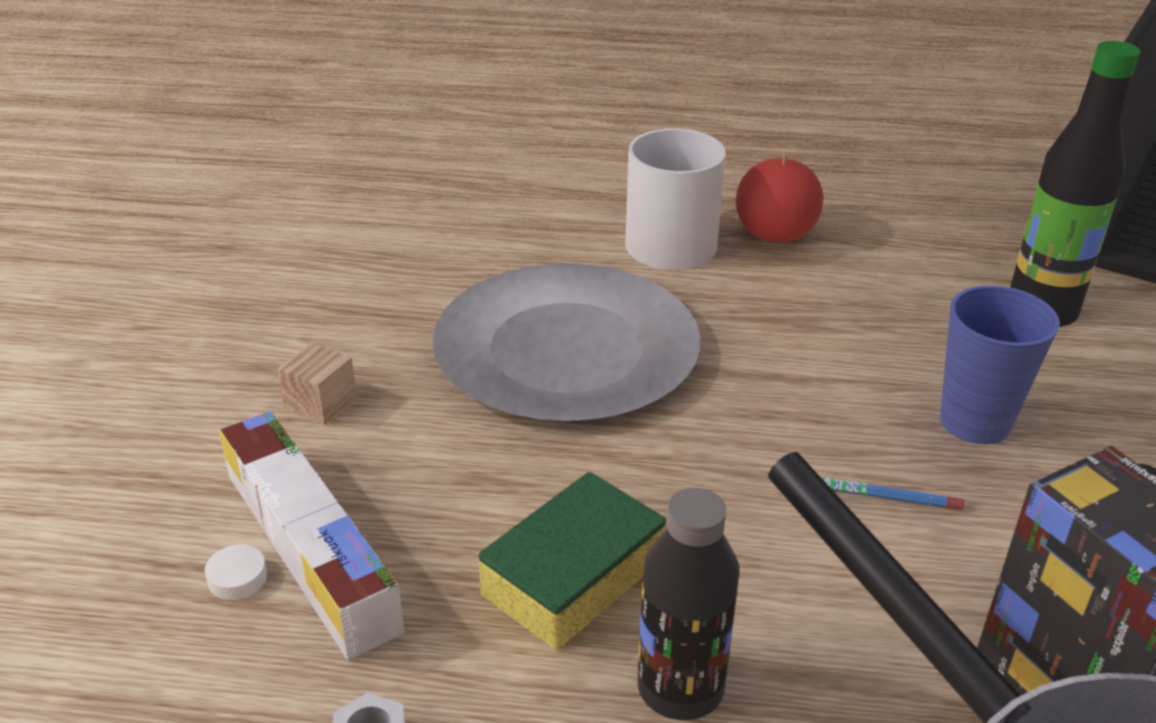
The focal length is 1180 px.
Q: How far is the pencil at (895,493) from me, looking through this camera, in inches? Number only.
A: 32.1
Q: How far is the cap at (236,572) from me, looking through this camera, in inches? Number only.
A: 29.4
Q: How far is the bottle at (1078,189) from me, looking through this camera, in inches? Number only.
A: 35.9
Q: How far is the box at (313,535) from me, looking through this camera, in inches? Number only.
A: 28.6
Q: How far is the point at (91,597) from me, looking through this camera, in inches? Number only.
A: 29.3
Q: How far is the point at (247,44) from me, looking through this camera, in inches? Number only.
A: 57.6
